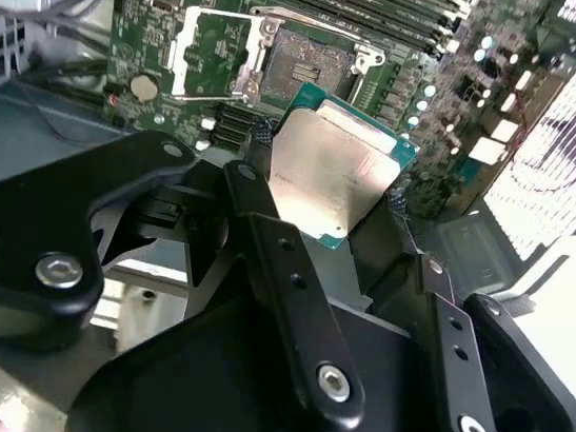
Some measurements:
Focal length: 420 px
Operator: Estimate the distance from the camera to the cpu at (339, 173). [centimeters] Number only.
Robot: 14.3
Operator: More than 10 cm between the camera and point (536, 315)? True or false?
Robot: True
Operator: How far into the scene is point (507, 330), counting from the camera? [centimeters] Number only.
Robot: 10.5
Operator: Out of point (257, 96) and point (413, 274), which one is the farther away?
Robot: point (257, 96)
